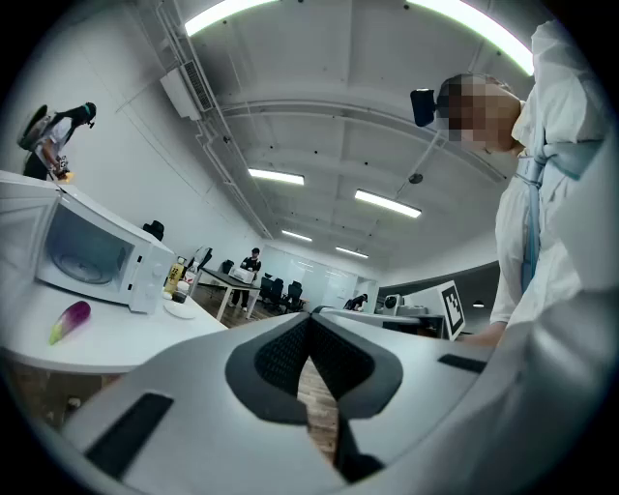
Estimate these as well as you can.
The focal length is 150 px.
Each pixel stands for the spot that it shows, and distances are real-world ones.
Q: dist the point at [329, 290] to the point at [201, 214]?
A: 4.91 m.
Q: Distance between the point at [222, 181] and the point at [320, 144] please
A: 2.62 m.
Q: For the point at [363, 291] and the point at [222, 181], whose distance to the camera is larger?
A: The point at [363, 291].
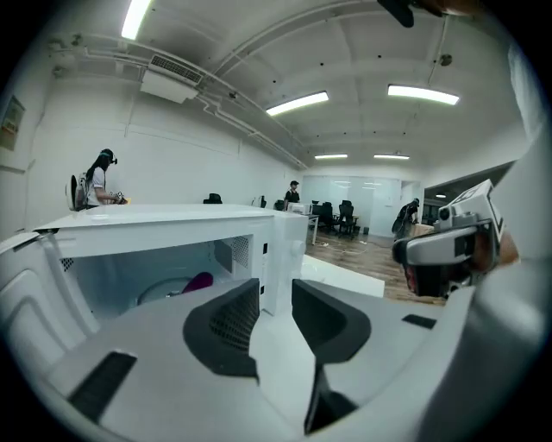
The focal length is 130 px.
Q: dist the point at [294, 142] to the eggplant at pixel [198, 280]?
A: 5.24 m.
Q: Distance between the point at [179, 165] and the point at [270, 274] please
A: 2.74 m.
Q: For the eggplant at pixel [198, 280] and the point at [294, 142], whose distance to the camera is larger?
A: The point at [294, 142].
